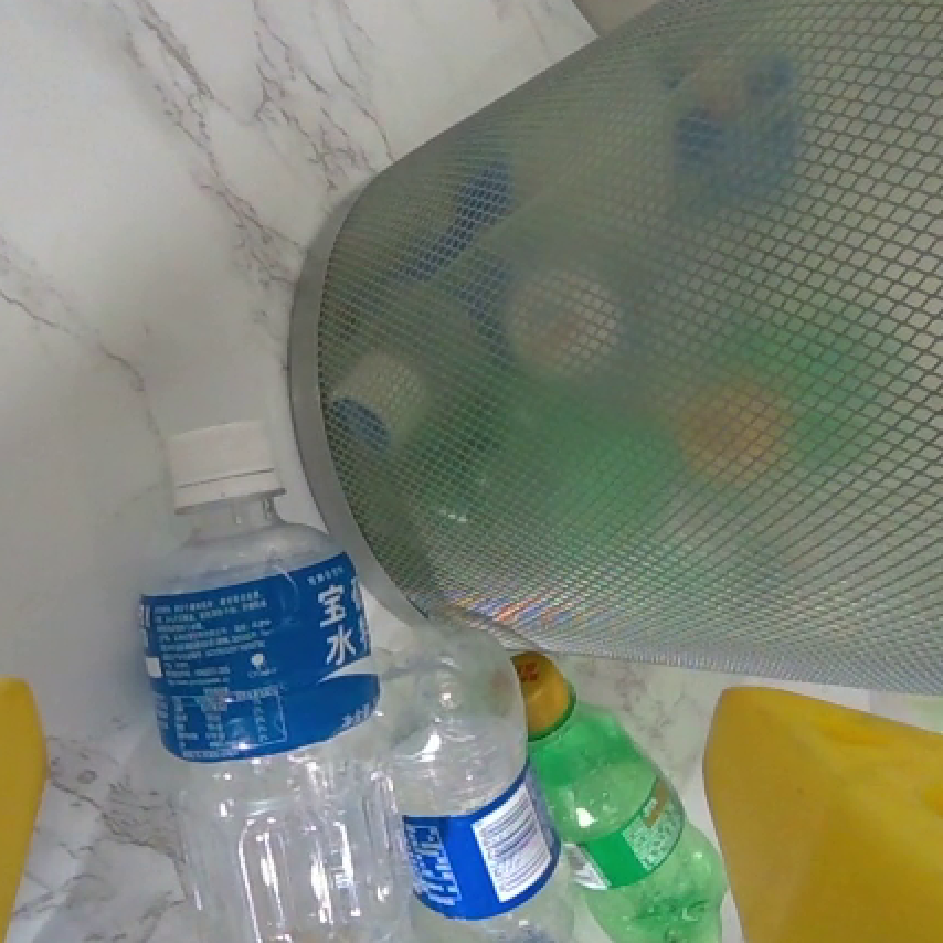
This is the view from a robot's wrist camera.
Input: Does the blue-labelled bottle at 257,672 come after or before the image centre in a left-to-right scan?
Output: before
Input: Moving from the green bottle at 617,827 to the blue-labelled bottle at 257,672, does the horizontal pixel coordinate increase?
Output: no
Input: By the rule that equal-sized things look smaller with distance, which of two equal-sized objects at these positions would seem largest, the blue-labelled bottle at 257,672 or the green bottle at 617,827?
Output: the blue-labelled bottle
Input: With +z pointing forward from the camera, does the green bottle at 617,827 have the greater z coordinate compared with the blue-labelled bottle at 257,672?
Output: yes
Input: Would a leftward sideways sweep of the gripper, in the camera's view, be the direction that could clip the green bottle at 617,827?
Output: no
